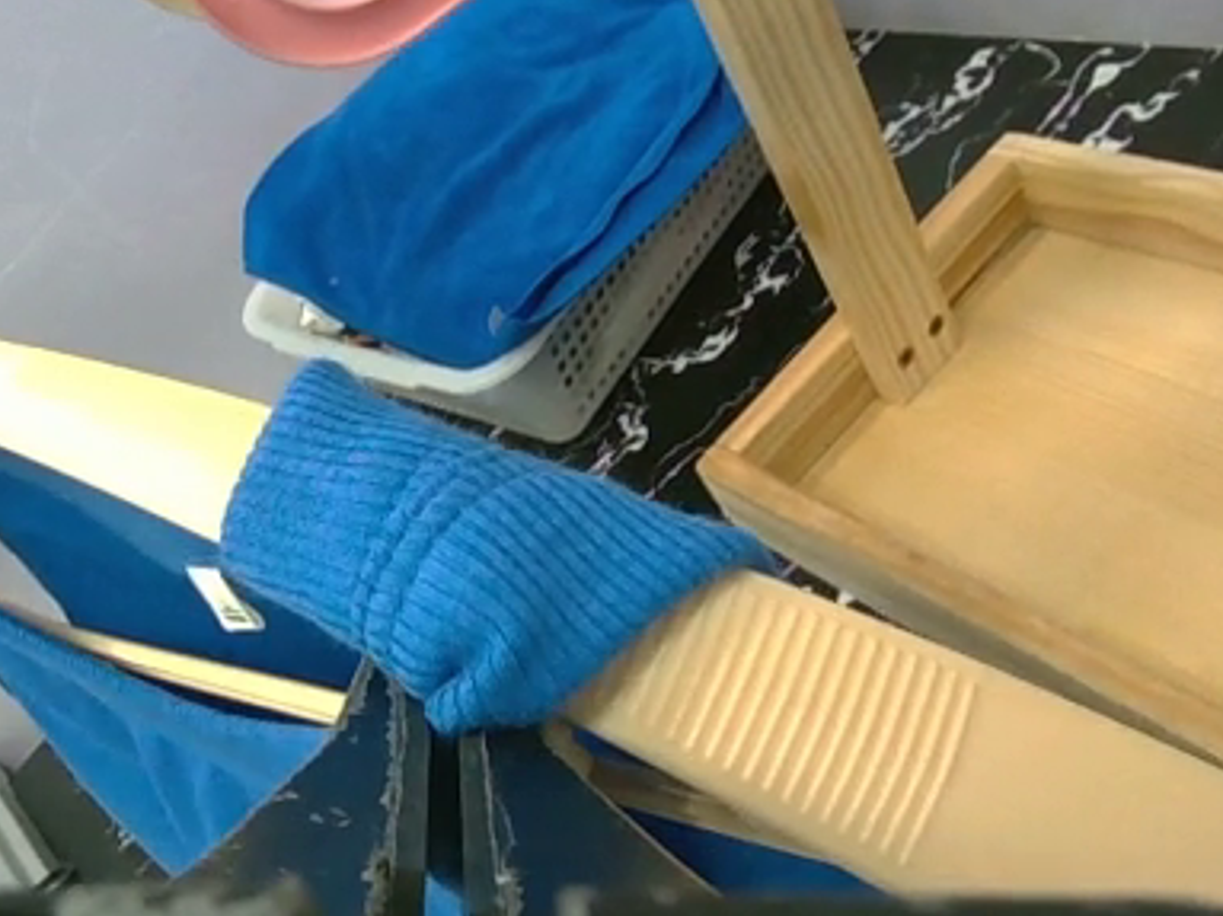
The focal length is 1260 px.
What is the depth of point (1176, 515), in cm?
50.8
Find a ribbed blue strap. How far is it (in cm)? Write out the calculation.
Location: (451, 547)
Edges: (428, 718), (532, 457)
Size in pixels = √((532 − 428)² + (718 − 457)²) = 281 px
Physical size ≈ 2.7 cm
Depth = focal length × physical size / size in pixels = 1260 × 2.7 / 281 = 12.1 cm
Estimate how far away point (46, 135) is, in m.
0.767
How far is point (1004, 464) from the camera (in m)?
0.566
